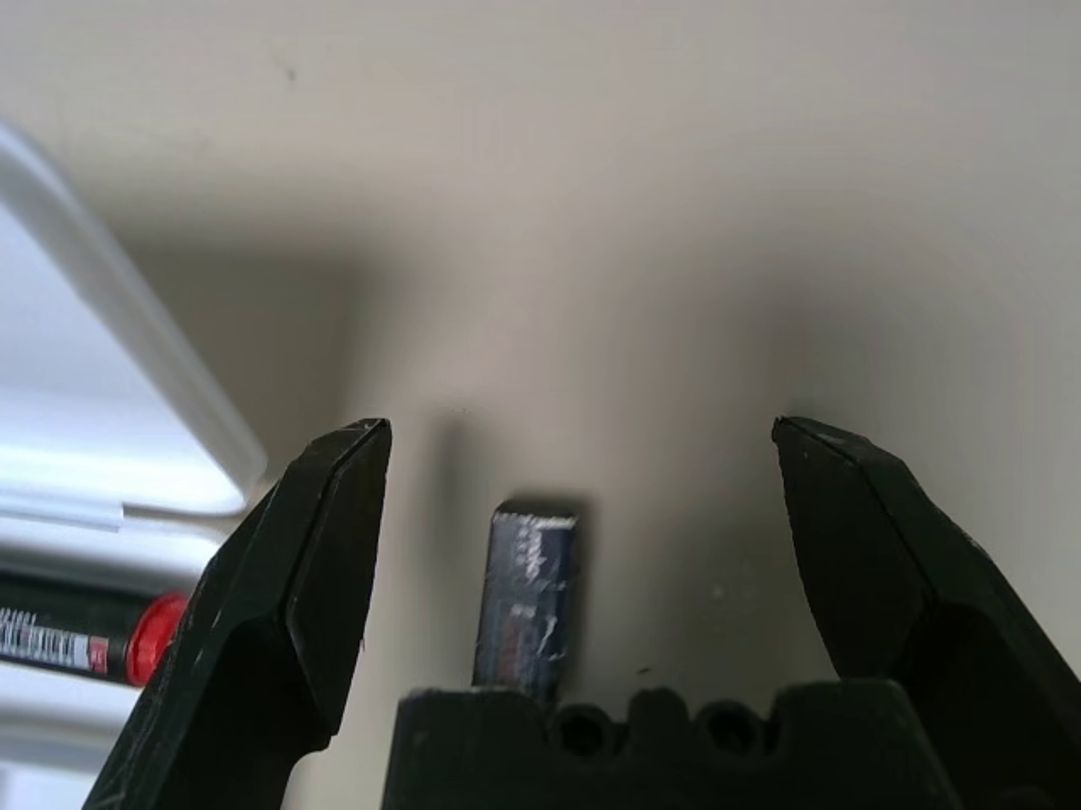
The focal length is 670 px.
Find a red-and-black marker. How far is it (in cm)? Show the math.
Pixel: (98, 633)
Opposite edges: (82, 676), (93, 587)
Apparent size = √((93 - 82)² + (676 - 587)²) = 90 px
Actual size ≈ 1.6 cm
Distance = focal length × actual size / apparent size = 670 × 1.6 / 90 = 11.9 cm
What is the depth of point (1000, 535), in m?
0.131
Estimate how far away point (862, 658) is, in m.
0.090
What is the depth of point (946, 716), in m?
0.078
